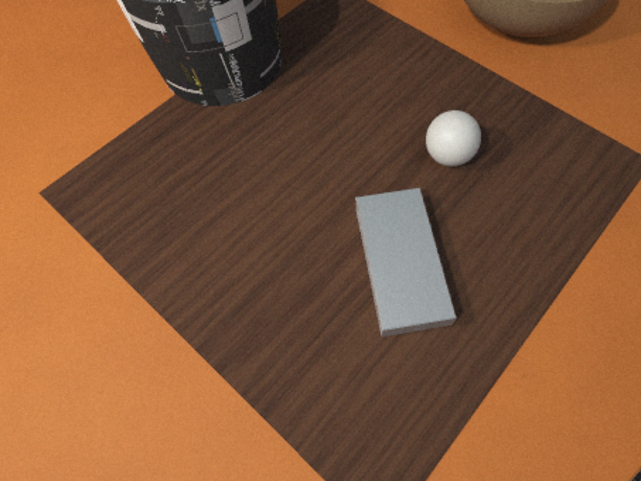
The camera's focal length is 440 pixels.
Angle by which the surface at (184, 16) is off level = 90 deg
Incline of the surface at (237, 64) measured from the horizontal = 87 deg
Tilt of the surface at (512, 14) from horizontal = 80 deg
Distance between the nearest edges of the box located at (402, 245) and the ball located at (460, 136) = 0.028 m
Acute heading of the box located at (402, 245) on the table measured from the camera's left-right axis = 82 deg
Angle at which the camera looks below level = 63 deg
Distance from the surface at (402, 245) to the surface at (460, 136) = 0.087 m
